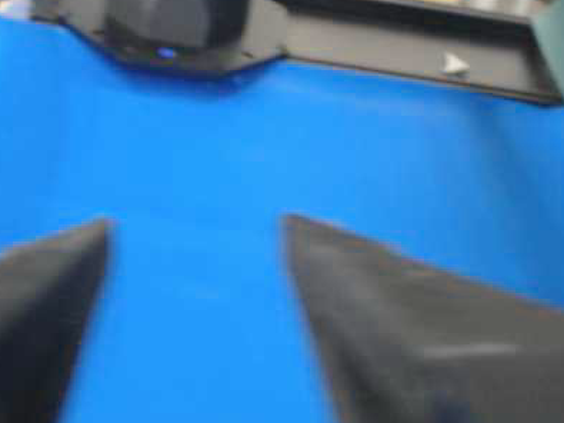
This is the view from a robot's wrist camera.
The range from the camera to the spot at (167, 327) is 0.536 metres.
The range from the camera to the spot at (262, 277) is 0.592 metres.
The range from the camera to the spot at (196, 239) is 0.606 metres.
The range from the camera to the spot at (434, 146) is 0.759 metres.
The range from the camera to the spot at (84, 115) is 0.688 metres.
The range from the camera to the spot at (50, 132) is 0.661 metres.
